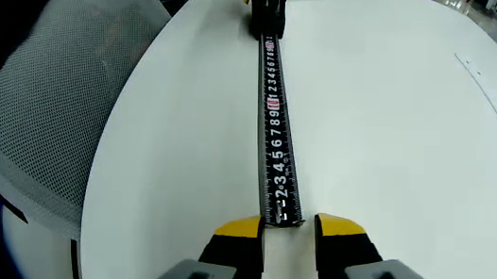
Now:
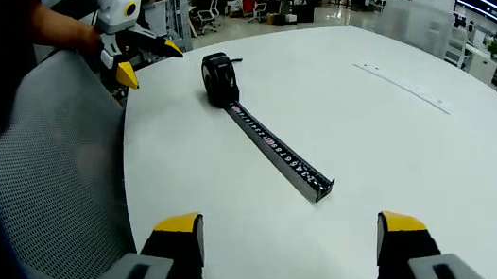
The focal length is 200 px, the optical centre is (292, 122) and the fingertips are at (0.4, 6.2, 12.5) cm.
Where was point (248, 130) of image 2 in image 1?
[261, 77]
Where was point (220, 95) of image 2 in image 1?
[259, 23]
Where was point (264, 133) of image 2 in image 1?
[276, 89]
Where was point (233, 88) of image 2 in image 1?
[279, 18]
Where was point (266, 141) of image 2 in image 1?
[269, 103]
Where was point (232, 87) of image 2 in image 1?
[278, 17]
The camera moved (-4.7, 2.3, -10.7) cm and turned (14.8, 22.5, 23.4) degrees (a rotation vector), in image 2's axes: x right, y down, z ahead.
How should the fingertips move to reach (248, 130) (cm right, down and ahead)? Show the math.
In image 1: (261, 77)
Lens distortion: small
Without the rotation = (261, 77) rotated by (-14.8, -22.5, -23.4) degrees = (166, 162)
Disparity in x = 166 - 248 = -82 px
Pixels from centre = 166 - 292 = -126 px
Depth = (focal length * move right - pixels from centre * move ahead) / disparity = (200 * (-4.7) - (-126) * (-10.7)) / (-82) = (-940 - 1348.2) / (-82) = -2288.2 / (-82) = 27.9 cm
Right of the camera = (x - centre x) * depth / focal length = (248 - 292) * 27.9 / 200 = -6.1 cm
Down from the camera = (y - centre y) * depth / focal length = (130 - 122) * 27.9 / 200 = 1.1 cm
From the fingertips = (right, down, depth) - fingertips = (-6.1, 1.1, 27.9) - (0.4, 6.2, 12.5) = (-6.5, -5.1, 15.4) cm
Between the fingers? no
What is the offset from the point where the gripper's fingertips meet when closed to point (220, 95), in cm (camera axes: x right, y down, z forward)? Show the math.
In image 1: (259, 23)
Lens distortion: noticeable, but triangulation still works here
Without the rotation = (259, 23) rotated by (-14.8, -22.5, -23.4) degrees = (144, 108)
Disparity in x = 144 - 220 = -76 px
Pixels from centre = 144 - 292 = -148 px
Depth = (focal length * move right - pixels from centre * move ahead) / disparity = (200 * (-4.7) - (-148) * (-10.7)) / (-76) = (-940 - 1583.6) / (-76) = -2523.6 / (-76) = 33.2 cm
Right of the camera ~ -12.5 cm
Down from the camera ~ -4.7 cm
From the fingertips = (right, down, depth) - fingertips = (-12.5, -4.7, 33.2) - (0.4, 6.2, 12.5) = (-12.9, -10.9, 20.7) cm
Between the fingers? no
